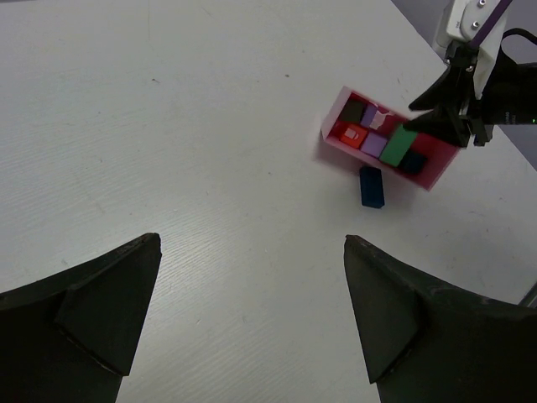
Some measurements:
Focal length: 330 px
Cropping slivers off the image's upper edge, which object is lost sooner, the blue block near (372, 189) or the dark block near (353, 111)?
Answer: The dark block.
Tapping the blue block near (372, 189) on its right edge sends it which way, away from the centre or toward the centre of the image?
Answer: Toward the centre.
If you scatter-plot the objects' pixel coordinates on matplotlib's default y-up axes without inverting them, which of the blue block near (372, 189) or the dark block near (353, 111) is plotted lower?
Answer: The dark block.
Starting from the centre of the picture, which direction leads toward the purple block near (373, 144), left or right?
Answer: Right.
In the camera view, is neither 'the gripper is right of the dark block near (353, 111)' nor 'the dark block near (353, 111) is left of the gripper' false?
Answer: No.
